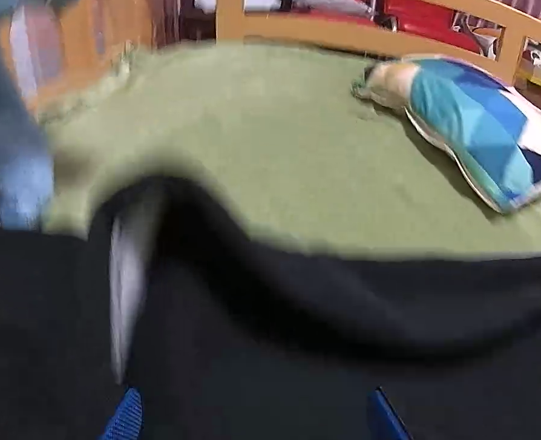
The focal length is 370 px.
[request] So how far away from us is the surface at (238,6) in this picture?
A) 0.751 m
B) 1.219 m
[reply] A) 0.751 m
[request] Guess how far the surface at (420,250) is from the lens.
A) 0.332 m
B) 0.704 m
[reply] A) 0.332 m
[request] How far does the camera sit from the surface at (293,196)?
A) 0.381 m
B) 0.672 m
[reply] A) 0.381 m
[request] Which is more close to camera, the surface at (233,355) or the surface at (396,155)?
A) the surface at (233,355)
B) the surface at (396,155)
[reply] A) the surface at (233,355)
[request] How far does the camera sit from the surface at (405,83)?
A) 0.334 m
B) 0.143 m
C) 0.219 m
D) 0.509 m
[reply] D) 0.509 m
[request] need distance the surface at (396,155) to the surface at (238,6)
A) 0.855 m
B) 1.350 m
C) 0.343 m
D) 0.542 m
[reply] D) 0.542 m
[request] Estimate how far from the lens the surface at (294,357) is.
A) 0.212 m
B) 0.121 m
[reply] A) 0.212 m
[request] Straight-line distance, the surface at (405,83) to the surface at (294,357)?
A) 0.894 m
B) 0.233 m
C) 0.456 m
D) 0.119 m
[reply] C) 0.456 m
